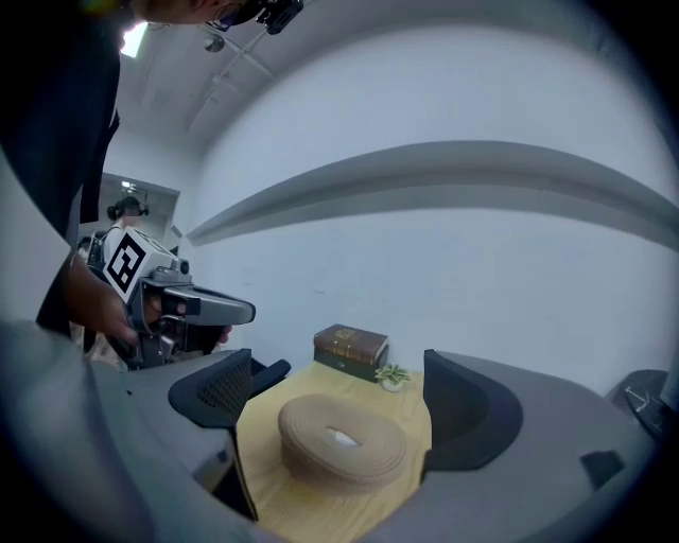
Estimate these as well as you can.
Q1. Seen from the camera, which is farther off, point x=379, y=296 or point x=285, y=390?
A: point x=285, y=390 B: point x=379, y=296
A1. B

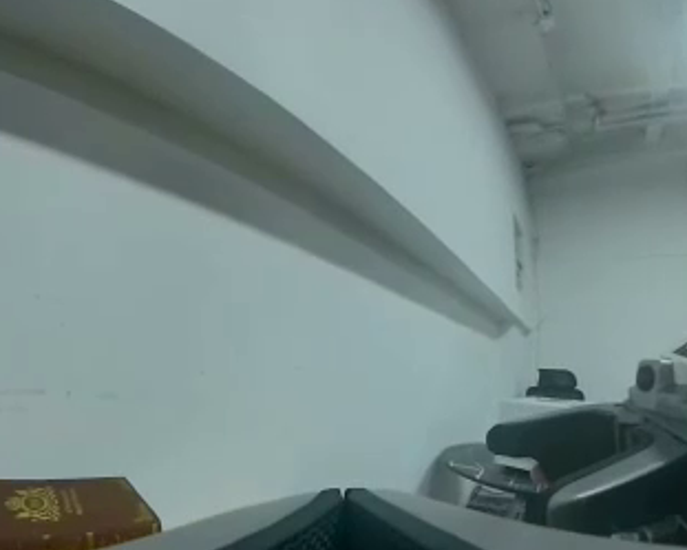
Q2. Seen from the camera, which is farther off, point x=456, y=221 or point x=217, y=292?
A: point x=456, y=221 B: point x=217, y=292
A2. A

